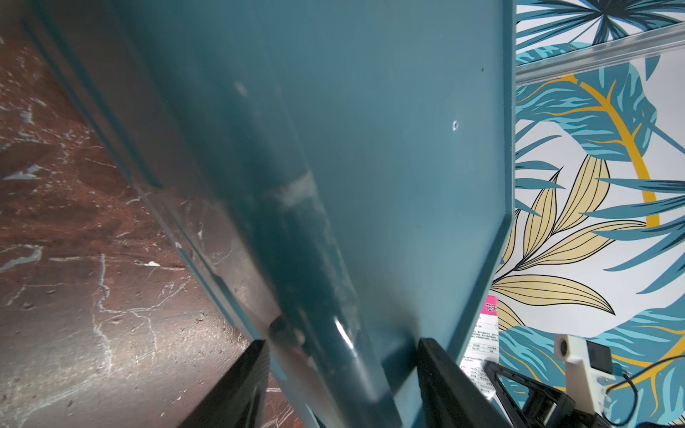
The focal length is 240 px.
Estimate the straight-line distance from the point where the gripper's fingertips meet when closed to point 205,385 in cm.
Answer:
24.7

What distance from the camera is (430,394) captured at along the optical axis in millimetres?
81

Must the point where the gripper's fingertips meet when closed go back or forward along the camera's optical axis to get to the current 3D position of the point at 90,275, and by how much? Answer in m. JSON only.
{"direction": "forward", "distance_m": 0.090}

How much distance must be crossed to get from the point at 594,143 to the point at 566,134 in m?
0.054

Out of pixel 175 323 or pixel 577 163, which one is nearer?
pixel 175 323

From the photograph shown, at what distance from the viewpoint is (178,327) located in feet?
0.756

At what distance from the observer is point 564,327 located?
52.1cm

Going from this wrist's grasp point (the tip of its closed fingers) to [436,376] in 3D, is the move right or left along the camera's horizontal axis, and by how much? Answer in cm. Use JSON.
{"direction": "right", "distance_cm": 3.0}

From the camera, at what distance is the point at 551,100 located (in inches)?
22.37

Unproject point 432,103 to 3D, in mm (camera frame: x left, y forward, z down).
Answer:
(-34, 89, -38)

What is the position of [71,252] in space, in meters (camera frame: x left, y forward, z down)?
(0.200, 0.176, 0.028)

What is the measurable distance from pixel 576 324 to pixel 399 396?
0.651 metres

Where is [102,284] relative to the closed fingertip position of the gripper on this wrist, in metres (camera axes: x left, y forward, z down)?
(0.190, 0.095, 0.003)

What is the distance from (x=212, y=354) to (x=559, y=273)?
68.6cm

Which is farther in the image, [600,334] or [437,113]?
[600,334]

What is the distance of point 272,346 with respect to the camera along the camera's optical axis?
80mm

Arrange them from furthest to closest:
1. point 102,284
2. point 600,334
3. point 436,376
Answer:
point 600,334 > point 102,284 > point 436,376

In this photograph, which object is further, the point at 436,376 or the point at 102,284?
the point at 102,284

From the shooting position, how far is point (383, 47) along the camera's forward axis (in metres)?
0.065

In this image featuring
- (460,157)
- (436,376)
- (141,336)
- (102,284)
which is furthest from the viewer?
(141,336)

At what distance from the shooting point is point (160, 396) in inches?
8.87

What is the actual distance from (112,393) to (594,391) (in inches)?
20.06

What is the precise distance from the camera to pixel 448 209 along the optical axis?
112 mm

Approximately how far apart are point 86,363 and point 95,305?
0.043m

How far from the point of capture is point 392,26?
0.068 metres

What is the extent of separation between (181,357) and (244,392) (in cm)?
22.4

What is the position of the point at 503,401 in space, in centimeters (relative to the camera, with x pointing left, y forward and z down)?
(-21.8, 31.8, 23.7)
